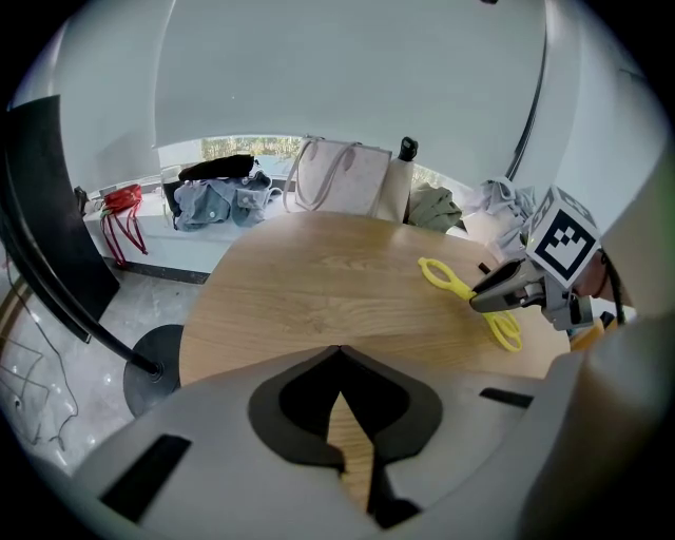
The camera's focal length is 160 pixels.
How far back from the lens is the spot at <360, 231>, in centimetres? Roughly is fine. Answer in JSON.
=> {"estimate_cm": 35}
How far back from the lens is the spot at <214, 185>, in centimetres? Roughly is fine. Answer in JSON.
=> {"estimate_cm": 38}
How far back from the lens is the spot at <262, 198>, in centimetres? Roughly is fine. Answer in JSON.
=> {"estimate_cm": 45}
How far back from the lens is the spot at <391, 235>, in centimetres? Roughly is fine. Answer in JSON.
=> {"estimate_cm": 36}
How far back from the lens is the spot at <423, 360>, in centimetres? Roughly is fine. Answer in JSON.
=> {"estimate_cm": 15}
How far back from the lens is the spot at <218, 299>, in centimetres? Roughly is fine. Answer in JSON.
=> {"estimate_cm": 16}
